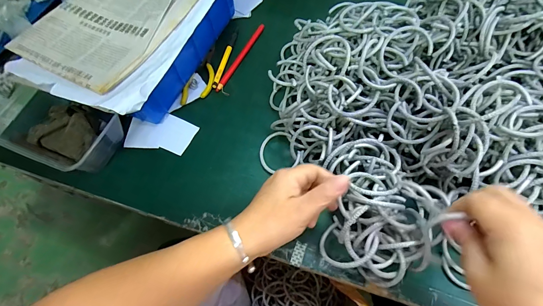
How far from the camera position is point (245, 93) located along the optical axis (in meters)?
0.451

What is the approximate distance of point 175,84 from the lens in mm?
428

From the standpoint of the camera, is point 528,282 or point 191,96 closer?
point 528,282

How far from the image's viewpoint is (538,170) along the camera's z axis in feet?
0.915

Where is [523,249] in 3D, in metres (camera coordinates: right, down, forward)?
(0.162, 0.062, 0.182)

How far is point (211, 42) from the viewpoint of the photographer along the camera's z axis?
19.01 inches

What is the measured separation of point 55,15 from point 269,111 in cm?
34.2

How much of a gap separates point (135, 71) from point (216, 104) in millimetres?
129

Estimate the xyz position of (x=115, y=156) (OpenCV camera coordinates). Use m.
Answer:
(-0.239, 0.006, 0.434)

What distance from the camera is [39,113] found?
41.1 cm

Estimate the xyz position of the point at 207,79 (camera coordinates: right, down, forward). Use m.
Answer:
(-0.105, -0.121, 0.467)

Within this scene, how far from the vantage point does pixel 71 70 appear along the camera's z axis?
0.352 m

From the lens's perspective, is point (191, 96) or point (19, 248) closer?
point (191, 96)

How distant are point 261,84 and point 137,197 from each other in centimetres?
27.0

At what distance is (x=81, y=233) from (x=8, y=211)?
41.0 centimetres

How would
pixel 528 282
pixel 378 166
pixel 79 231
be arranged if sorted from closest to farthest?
pixel 528 282 → pixel 378 166 → pixel 79 231

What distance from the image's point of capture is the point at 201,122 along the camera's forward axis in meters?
0.430

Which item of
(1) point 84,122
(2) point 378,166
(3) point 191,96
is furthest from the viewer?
(3) point 191,96

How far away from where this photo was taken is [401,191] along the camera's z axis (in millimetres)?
319

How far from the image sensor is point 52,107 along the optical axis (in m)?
0.406

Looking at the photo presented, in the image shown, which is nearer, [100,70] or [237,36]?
[100,70]

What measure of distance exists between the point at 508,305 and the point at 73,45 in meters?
0.522

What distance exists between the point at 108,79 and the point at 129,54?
4.6 centimetres
